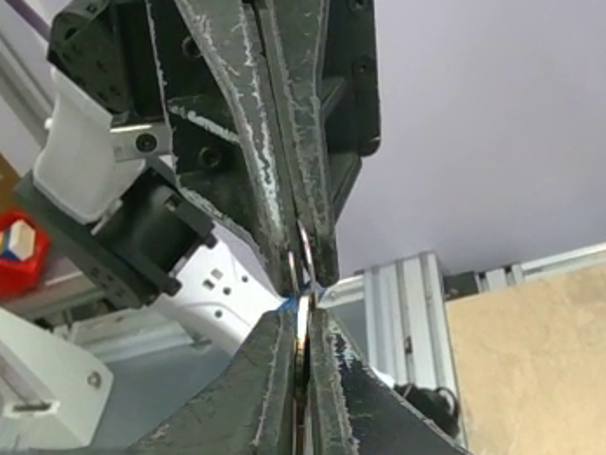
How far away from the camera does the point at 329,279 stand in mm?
151

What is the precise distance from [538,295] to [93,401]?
529mm

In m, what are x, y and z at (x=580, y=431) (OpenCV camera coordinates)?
(0.250, 0.184, 0.676)

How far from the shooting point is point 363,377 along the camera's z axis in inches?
4.14

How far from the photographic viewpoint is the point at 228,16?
0.166 m

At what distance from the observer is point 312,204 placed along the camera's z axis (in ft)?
0.497

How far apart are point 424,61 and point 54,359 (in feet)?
1.703

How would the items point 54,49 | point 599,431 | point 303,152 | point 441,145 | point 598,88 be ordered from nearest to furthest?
point 303,152, point 54,49, point 599,431, point 598,88, point 441,145

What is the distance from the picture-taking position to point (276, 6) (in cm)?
16.8

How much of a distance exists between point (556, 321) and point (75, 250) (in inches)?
18.97

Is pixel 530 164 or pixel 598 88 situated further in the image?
pixel 530 164

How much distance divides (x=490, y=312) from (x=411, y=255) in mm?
126

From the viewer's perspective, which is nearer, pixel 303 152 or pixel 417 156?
pixel 303 152

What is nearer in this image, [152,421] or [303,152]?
[303,152]

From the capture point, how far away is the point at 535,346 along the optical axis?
0.754m

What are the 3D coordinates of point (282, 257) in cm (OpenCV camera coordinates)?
(-0.4, 0.6, 15.1)

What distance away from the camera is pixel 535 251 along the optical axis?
871 millimetres

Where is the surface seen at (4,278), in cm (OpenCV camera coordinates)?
(-47.4, 8.0, 120.1)

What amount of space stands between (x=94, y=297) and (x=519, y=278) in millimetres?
632

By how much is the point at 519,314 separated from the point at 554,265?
95mm

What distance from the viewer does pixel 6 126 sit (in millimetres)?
767

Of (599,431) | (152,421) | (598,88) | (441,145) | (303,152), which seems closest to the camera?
(303,152)

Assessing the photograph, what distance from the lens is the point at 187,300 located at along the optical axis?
1.823 ft
